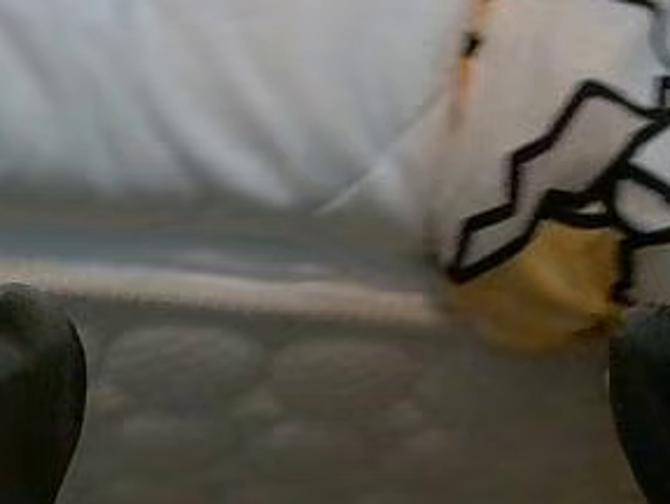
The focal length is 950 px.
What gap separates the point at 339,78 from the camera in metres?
0.348

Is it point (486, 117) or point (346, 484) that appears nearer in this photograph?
point (486, 117)

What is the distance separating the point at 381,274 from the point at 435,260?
22mm

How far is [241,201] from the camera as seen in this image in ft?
1.126

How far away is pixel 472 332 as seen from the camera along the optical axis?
0.385 metres

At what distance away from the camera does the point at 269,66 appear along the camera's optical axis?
341 mm

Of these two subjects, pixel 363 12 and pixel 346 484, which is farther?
pixel 346 484

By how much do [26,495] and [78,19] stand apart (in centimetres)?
27.3

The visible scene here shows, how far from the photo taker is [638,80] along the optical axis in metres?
0.330

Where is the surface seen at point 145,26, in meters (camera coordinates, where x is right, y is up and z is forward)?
(-0.068, 0.080, 0.333)

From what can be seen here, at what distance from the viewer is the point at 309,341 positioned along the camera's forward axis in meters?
0.387

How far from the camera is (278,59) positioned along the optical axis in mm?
343

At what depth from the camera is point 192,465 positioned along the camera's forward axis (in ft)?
1.485

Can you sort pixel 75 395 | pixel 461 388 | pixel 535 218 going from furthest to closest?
pixel 461 388 > pixel 535 218 > pixel 75 395

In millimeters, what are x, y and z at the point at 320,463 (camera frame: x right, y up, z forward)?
(-8, -103, 460)

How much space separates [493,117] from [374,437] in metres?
0.178

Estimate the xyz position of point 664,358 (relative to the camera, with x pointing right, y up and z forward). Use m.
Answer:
(0.032, -0.010, 0.094)

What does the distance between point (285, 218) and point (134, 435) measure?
143 mm

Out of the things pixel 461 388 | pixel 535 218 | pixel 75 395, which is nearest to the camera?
pixel 75 395

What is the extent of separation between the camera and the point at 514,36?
0.340 m

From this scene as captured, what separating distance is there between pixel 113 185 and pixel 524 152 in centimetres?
14.4

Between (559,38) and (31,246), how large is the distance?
20.3 centimetres

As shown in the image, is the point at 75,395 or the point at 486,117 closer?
the point at 75,395
